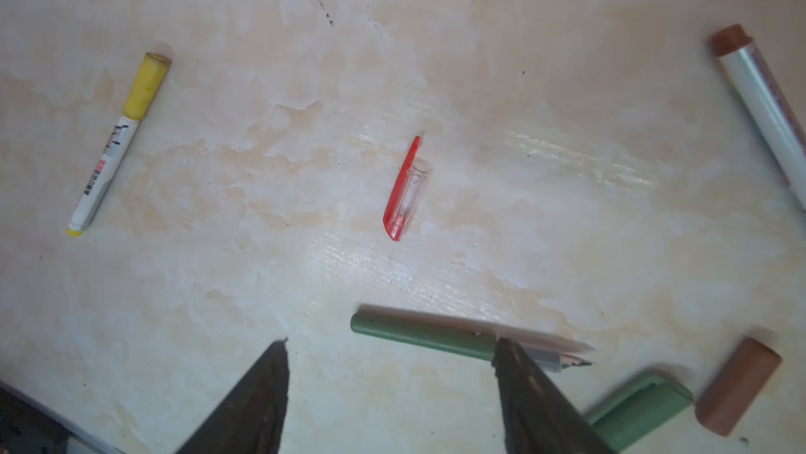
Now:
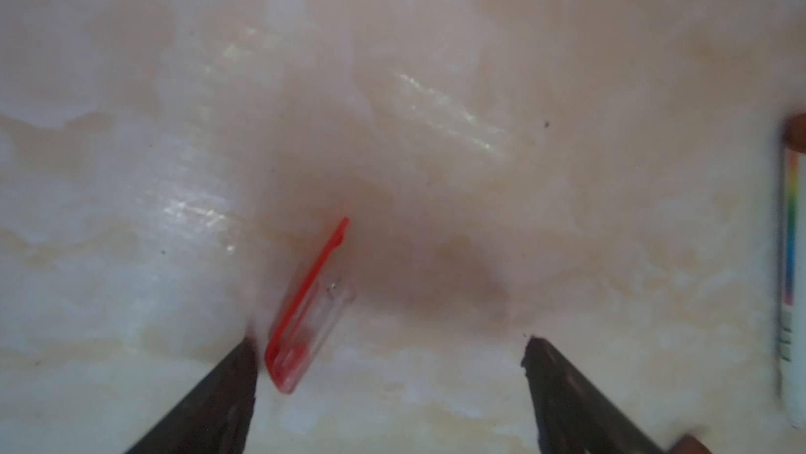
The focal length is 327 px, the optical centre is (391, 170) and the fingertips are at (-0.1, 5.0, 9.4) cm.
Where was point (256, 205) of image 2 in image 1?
[377, 136]
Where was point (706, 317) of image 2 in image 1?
[712, 204]
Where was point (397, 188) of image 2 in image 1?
[444, 119]
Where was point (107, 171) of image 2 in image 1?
[319, 126]
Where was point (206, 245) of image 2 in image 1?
[356, 159]
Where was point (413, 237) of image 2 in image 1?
[456, 147]
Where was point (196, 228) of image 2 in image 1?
[352, 150]
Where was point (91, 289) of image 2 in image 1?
[310, 185]
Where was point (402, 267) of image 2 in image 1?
[453, 166]
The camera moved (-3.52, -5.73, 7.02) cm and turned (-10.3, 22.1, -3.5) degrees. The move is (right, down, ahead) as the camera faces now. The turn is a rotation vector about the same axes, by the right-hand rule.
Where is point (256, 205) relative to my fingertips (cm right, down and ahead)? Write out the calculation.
Same point in image 1: (377, 136)
Lens distortion: small
Corrected for the turn = (377, 136) rotated by (10.3, -22.1, 3.5) degrees = (243, 62)
Parallax in y = 62 − 205 = -143 px
Pixels from centre = 62 − 170 = -108 px
Depth = (focal length × move down − pixels from centre × move ahead) / parallax = (327 × (-5.73) − (-108) × 7.02) / (-143) = (-1873.71 − (-758.16)) / (-143) = -1115.55 / (-143) = 7.8 cm
Right of the camera = (x − centre x) × depth / focal length = (256 − 391) × 7.8 / 327 = -3.2 cm
Down from the camera = (y − centre y) × depth / focal length = (205 − 170) × 7.8 / 327 = 0.8 cm
From the fingertips = (right, down, depth) − fingertips = (-3.2, 0.8, 7.8) − (-0.1, 5.0, 9.4) = (-3.1, -4.2, -1.6) cm
If I closed now, would that point be between the fingertips? no
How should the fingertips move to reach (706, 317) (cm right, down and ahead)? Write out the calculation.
Same point in image 1: (712, 204)
Lens distortion: small
Corrected for the turn = (712, 204) rotated by (10.3, -22.1, 3.5) degrees = (524, 155)
Parallax in x = 524 − 706 = -182 px
Pixels from centre = 524 − 391 = 133 px
Depth = (focal length × move right − pixels from centre × move ahead) / parallax = (327 × (-3.52) − 133 × 7.02) / (-182) = (-1151.04 − 933.66) / (-182) = -2084.7 / (-182) = 11.5 cm
Right of the camera ≈ 11.1 cm
Down from the camera ≈ 4.8 cm
From the fingertips = (right, down, depth) − fingertips = (11.1, 4.8, 11.5) − (-0.1, 5.0, 9.4) = (11.2, -0.2, 2.1) cm
If I closed now, would that point be between the fingertips? no
